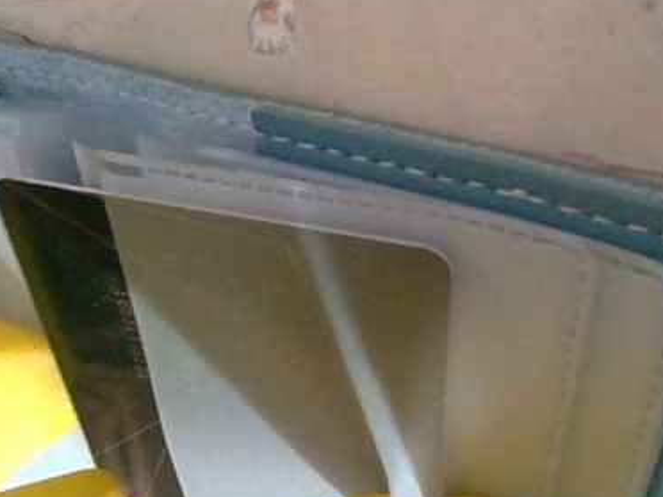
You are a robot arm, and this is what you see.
- Tell me the distance between the camera and the pale card @ x=243, y=353. Use a full sentence.
- The z-distance from the camera to the pale card @ x=243, y=353 is 9.2 cm.
- From where the camera sits, does the spot at pixel x=221, y=476 lie nearer than the spot at pixel x=227, y=289? (yes/no)
- No
- In the actual world, the spot at pixel x=227, y=289 is how far from the pale card @ x=243, y=353? Use a full sentence.
- The spot at pixel x=227, y=289 and the pale card @ x=243, y=353 are 1.0 cm apart.
- Say how far the spot at pixel x=84, y=77 is from the spot at pixel x=243, y=2. Use a full sentence.
- The actual distance between the spot at pixel x=84, y=77 and the spot at pixel x=243, y=2 is close to 2.7 cm.
- how far away is the spot at pixel x=84, y=77 from the camera in this shot
Use a full sentence.
- The camera sees the spot at pixel x=84, y=77 at a depth of 8.8 cm.
- Please report the distance between the lens and the spot at pixel x=569, y=166. Use a full sentence.
- In camera coordinates, the spot at pixel x=569, y=166 has a depth of 6.1 cm.
- What is the depth value of the spot at pixel x=243, y=2? Use a full sentence.
- Along the camera's viewing axis, the spot at pixel x=243, y=2 is 7.2 cm out.
- How far into the scene is the spot at pixel x=398, y=430, counting from the camera? Use a full sentence.
- The camera sees the spot at pixel x=398, y=430 at a depth of 8.6 cm.
